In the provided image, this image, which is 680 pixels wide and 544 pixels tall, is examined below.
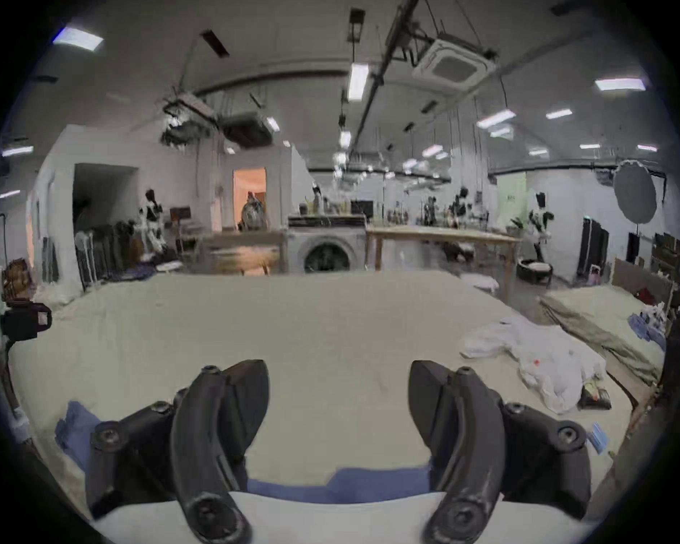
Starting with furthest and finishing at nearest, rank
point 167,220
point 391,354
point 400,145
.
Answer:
point 400,145
point 167,220
point 391,354

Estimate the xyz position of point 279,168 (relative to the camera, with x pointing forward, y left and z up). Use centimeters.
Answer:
(577.2, 191.4, 326.5)

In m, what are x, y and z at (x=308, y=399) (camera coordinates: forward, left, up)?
(0.313, 0.054, -0.223)

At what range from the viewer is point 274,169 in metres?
5.755

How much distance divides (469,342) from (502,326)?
11.0 centimetres

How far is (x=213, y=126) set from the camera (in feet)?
13.979

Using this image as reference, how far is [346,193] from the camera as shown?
807.0 centimetres

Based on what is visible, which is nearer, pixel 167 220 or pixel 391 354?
pixel 391 354

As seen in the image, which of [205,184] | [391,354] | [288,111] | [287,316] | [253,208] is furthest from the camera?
[288,111]

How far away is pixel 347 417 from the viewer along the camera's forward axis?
27.7cm

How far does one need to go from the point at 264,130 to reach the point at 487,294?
6.401m

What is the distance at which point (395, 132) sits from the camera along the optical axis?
24.329ft

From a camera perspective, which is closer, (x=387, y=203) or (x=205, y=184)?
(x=205, y=184)

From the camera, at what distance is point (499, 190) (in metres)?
3.890

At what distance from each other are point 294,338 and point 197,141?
23.648 feet

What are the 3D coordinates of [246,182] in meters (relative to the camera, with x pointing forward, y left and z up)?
(5.981, 3.125, 2.998)

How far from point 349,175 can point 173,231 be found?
22.088 feet

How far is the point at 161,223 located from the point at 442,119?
898.2cm

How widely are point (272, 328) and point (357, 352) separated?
24.1cm

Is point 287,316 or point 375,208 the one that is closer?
point 287,316

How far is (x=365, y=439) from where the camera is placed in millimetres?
236

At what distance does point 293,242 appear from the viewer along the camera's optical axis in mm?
1495

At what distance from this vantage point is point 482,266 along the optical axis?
3.565 metres
